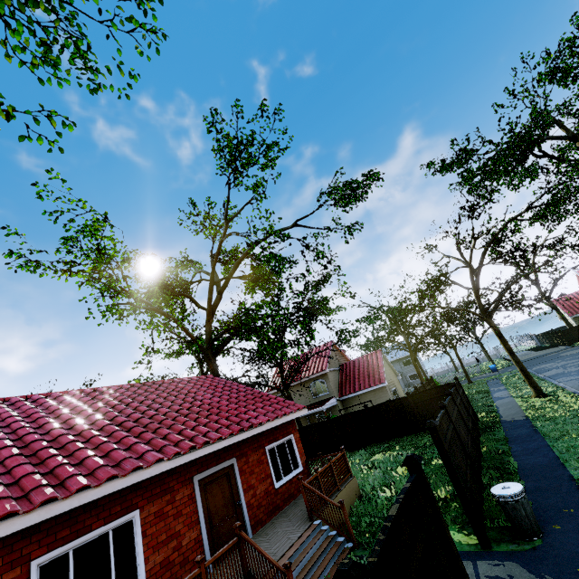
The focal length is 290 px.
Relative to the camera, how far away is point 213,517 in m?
8.28

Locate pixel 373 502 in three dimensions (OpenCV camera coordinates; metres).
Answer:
(2.83, 7.20, 9.78)

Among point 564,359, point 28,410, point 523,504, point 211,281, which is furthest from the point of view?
point 564,359

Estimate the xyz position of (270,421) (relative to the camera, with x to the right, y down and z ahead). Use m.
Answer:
(-0.70, 5.00, 11.00)

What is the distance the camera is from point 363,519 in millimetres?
9312

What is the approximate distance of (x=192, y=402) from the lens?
1155 centimetres

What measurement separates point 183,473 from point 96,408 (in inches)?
155

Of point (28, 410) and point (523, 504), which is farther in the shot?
point (28, 410)

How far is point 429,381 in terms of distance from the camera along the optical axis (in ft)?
86.0

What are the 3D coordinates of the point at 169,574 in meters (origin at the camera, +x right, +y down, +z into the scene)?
(-2.81, 6.68, 6.78)

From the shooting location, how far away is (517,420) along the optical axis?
14703 mm

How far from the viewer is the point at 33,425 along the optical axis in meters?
7.93

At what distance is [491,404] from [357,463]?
1132 centimetres

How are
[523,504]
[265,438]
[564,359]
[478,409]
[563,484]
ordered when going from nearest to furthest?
[523,504] → [563,484] → [265,438] → [478,409] → [564,359]

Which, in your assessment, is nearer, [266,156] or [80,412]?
[80,412]

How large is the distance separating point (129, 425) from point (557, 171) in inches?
942

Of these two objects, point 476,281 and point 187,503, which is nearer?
point 187,503

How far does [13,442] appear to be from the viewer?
6965mm

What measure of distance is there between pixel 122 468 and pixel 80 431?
226cm

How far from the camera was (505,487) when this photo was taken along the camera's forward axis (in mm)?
6719

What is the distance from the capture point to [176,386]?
13.6 metres

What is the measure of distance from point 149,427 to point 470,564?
338 inches

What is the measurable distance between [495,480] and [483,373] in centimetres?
4076
